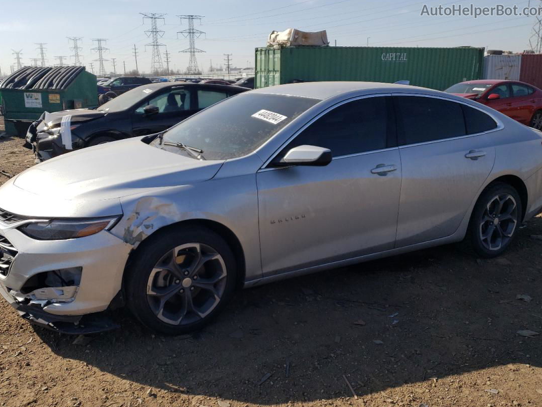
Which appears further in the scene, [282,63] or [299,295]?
[282,63]

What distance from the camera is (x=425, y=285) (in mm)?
4459

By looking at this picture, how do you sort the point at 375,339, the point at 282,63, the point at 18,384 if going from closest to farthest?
the point at 18,384 < the point at 375,339 < the point at 282,63

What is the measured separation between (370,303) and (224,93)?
586cm

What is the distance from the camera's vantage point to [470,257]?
507 cm

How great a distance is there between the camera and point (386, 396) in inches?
118

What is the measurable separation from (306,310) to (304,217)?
28.4 inches

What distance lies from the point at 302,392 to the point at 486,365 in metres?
1.22

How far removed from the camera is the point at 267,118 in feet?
13.6

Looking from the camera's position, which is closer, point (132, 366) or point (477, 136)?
point (132, 366)

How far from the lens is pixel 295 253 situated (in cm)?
387

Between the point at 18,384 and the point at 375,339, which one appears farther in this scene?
the point at 375,339

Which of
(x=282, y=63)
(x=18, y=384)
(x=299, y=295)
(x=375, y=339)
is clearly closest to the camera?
(x=18, y=384)

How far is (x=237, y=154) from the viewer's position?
3.83 meters

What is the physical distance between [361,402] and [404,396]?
26cm

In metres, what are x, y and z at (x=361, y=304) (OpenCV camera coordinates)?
(0.70, 0.78, 4.11)

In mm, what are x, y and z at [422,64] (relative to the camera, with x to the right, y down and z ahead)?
(6459, -5911, 22811)

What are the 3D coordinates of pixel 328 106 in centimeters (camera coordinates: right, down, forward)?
(44, -74, 409)

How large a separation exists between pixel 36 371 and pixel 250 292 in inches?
67.2

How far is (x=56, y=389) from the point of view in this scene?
299 centimetres

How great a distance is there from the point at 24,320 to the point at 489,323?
3370 mm

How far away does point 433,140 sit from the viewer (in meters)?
4.53

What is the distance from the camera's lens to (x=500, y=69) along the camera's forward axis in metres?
30.6
